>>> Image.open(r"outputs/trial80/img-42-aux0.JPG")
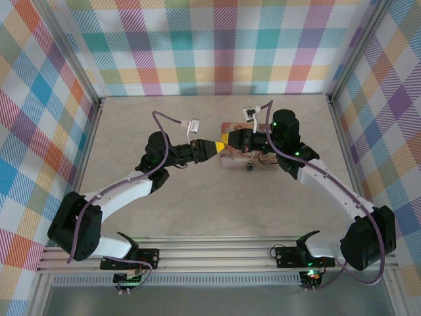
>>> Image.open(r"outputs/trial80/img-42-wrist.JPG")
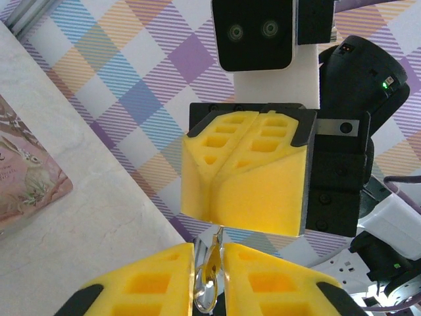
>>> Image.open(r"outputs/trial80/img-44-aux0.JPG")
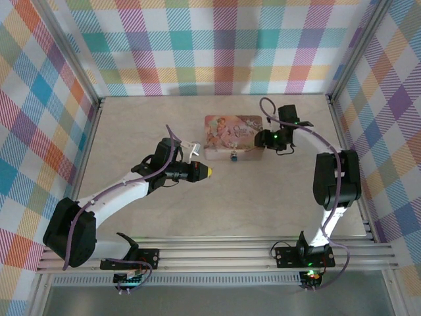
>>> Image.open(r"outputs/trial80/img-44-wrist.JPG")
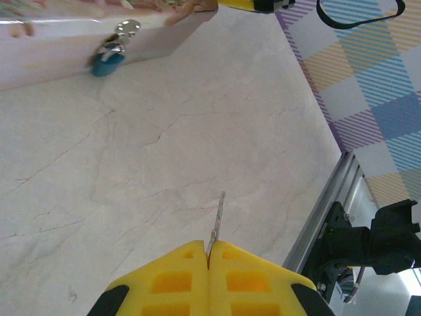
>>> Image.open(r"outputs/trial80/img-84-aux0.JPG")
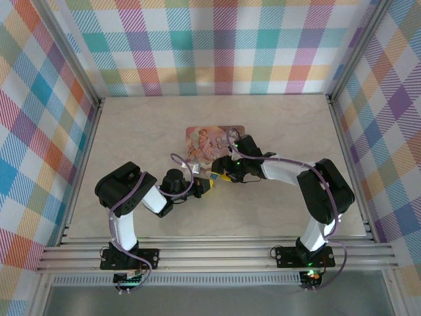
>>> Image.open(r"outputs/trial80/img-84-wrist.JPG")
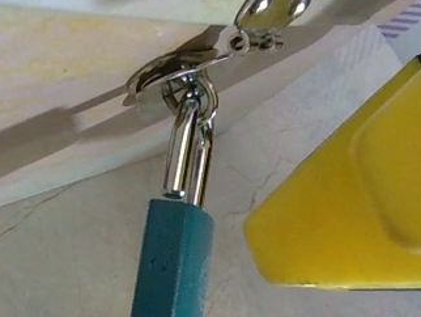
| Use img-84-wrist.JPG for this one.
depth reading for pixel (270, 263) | 11.0cm |
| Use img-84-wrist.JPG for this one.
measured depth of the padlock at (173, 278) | 8.2cm |
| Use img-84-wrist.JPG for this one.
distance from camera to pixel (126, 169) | 15.7cm |
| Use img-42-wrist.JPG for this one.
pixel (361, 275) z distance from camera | 38.3cm |
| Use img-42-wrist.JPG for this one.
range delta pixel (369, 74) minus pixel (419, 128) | -42.0cm |
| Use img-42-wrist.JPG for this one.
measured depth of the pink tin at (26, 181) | 29.5cm |
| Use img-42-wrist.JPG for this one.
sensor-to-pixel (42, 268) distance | 33.8cm |
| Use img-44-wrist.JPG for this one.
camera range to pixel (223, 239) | 30.1cm |
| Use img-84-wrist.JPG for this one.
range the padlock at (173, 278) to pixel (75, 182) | 6.3cm |
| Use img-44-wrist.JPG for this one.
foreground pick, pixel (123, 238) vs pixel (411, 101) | Pixel (123, 238) |
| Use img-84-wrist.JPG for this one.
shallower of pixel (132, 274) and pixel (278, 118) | Pixel (132, 274) |
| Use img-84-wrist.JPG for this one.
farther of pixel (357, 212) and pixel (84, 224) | Pixel (84, 224) |
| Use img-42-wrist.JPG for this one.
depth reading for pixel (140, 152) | 72.1cm |
